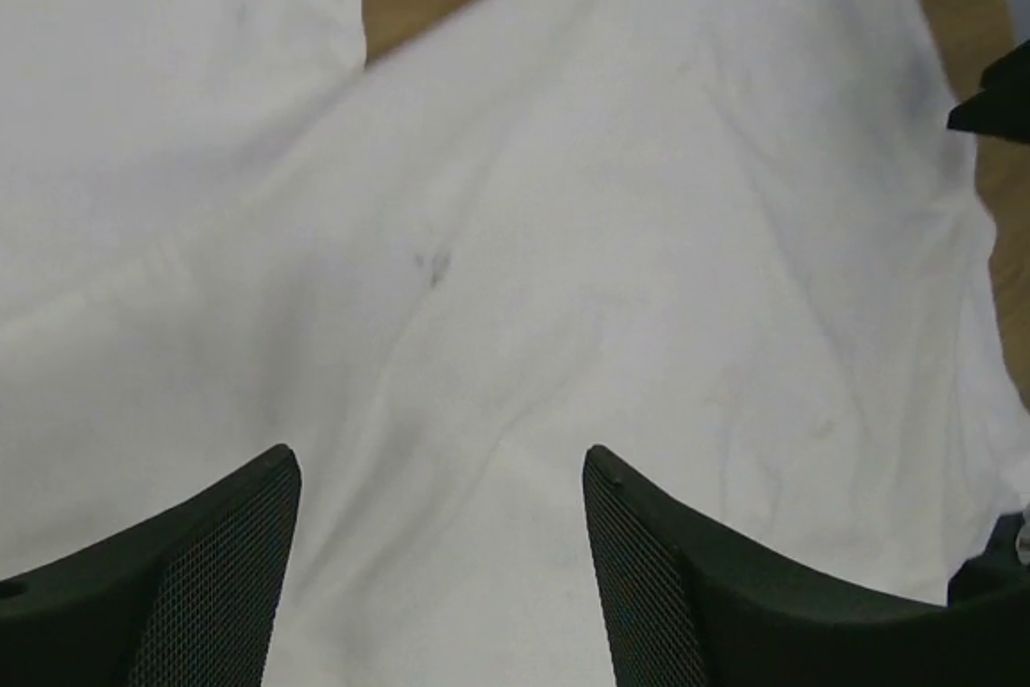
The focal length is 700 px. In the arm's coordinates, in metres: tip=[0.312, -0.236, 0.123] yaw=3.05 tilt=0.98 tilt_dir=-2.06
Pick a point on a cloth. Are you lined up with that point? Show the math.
Cloth: at (653, 212)
Going straight down, the gripper lands at: (287, 427)
Offset right in the picture ≈ 0.174 m
Offset up in the picture ≈ 0.094 m
Picture right, in the arm's axes = (cos(yaw), sin(yaw)) = (cos(3.05), sin(3.05)) = (-0.996, 0.091)
Picture up, in the arm's axes = (-sin(yaw), cos(yaw)) = (-0.091, -0.996)
Move = offset right × picture right + offset up × picture up = 0.174 × (-0.996, 0.091) + 0.094 × (-0.091, -0.996) = (-0.182, -0.078) m
New position = tip + move = (0.312, -0.236) + (-0.182, -0.078) = (0.130, -0.314) m
Length of the move = √((-0.182)² + (-0.078)²) = 0.198 m
Lined up (within 0.02 m)? 0.198 ≥ 0.02, so no
